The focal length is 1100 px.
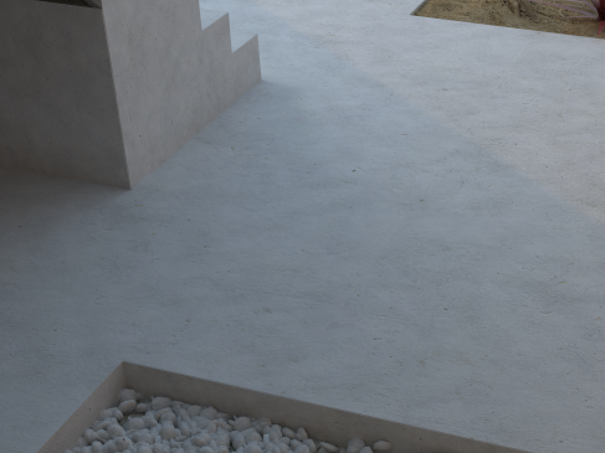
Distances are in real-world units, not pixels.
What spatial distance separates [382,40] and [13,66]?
5.42 ft

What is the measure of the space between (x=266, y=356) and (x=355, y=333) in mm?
239

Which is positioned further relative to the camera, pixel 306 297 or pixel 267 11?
pixel 267 11

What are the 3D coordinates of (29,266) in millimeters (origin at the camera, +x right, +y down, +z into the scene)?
(-753, 114, 3157)

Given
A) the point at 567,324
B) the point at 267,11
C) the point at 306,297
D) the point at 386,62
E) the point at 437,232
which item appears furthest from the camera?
the point at 267,11

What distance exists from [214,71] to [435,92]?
32.3 inches

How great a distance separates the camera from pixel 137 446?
8.47 ft

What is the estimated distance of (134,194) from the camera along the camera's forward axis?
3.50 metres

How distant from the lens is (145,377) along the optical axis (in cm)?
274

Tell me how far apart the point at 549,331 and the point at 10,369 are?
4.38ft

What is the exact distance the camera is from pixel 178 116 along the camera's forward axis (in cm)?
372

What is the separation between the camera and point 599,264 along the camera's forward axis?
3.01m

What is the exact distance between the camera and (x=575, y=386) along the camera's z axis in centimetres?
255

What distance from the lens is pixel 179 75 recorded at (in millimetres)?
3688

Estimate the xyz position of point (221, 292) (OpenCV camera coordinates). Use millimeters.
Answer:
(-215, 178, 2989)

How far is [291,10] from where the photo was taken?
4.93m

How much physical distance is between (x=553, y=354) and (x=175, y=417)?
94 centimetres

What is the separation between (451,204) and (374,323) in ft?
2.21

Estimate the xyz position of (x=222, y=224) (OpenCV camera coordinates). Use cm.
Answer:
(-23, -1, 331)

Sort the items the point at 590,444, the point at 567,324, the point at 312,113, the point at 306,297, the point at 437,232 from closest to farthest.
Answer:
the point at 590,444
the point at 567,324
the point at 306,297
the point at 437,232
the point at 312,113

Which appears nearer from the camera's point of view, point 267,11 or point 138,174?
point 138,174

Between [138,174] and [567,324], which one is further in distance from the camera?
[138,174]

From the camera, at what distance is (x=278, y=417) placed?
8.61 ft
